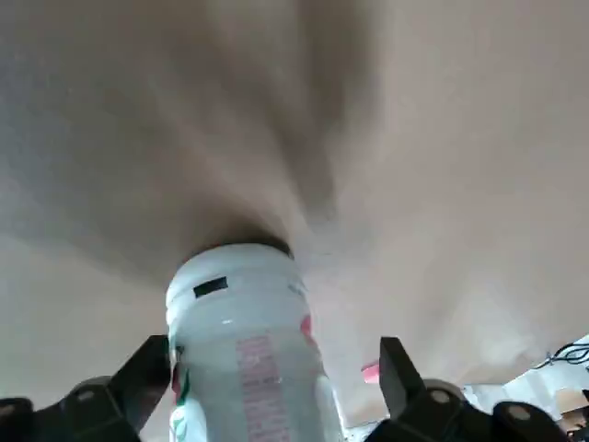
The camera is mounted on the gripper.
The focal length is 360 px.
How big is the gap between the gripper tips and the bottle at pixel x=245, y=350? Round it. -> 3 centimetres
